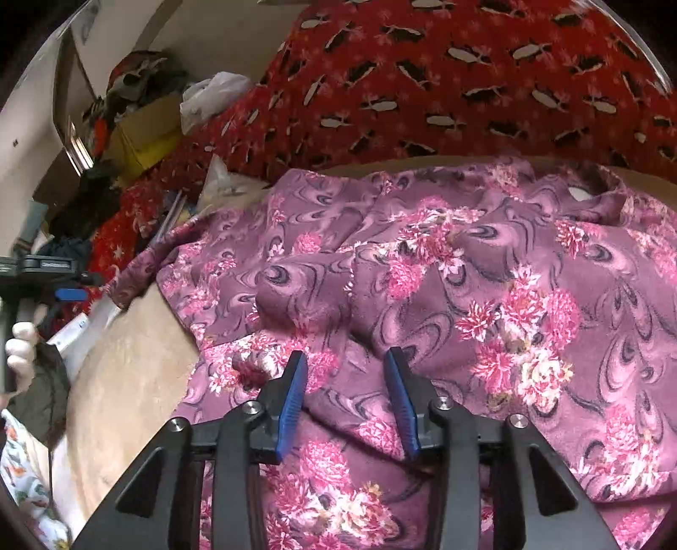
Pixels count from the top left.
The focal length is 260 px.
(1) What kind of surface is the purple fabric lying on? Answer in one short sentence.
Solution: The purple fabric is lying on a tan or beige surface.
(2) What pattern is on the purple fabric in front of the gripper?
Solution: Pink and white flowers with dark swirls
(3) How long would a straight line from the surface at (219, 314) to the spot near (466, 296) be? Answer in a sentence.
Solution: Measured in 3D, the distance from the surface at (219, 314) to the spot near (466, 296) is 6.2 inches.
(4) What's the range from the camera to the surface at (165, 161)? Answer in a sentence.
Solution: Along the camera's viewing axis, the surface at (165, 161) is 22.6 inches out.
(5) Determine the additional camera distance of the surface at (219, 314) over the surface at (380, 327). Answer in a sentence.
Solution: The depth offset of the surface at (219, 314) relative to the surface at (380, 327) is 2.1 inches.
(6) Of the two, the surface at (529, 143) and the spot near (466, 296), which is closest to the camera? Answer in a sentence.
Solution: Out of the surface at (529, 143) and the spot near (466, 296), closest to the camera is the spot near (466, 296).
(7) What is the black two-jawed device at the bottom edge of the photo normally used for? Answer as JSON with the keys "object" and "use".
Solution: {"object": "gripper", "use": "grasping and holding objects"}
